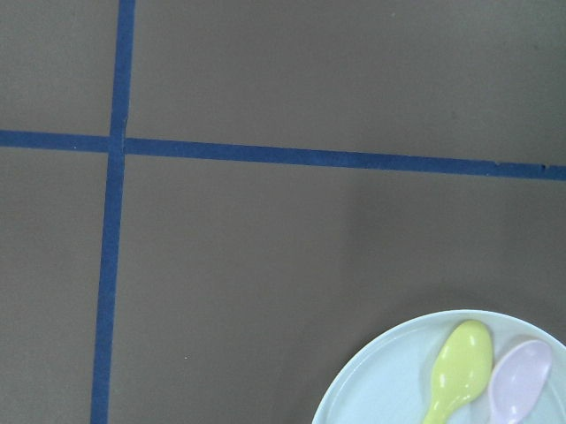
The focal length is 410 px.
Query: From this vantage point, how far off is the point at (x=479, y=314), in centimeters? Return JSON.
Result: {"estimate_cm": 24.7}
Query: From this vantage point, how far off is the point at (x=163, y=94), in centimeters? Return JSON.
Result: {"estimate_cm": 24.9}
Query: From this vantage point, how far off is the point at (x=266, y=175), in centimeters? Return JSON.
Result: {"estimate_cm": 25.2}
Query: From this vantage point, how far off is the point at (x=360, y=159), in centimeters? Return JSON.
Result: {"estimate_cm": 25.5}
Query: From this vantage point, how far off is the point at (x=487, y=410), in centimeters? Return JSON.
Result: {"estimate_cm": 24.6}
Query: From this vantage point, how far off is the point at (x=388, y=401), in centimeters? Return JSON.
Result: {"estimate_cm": 24.9}
